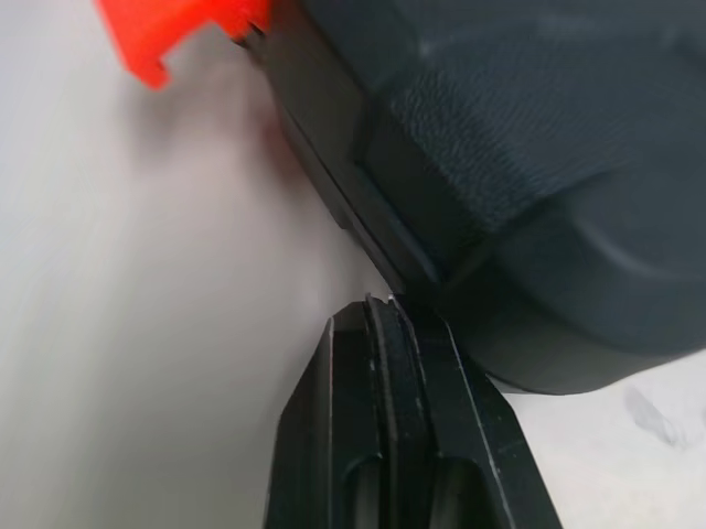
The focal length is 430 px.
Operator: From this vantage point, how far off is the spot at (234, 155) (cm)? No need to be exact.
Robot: 12 cm.
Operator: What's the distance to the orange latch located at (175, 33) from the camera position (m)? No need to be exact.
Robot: It's about 0.09 m away.
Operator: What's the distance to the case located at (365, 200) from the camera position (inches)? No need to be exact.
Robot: Roughly 3 in from the viewpoint.
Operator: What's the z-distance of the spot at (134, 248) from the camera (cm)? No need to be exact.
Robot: Depth: 11 cm.
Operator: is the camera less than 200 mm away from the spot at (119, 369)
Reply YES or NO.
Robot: YES.
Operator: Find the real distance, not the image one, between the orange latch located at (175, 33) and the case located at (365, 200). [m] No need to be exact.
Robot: 0.06 m or so.
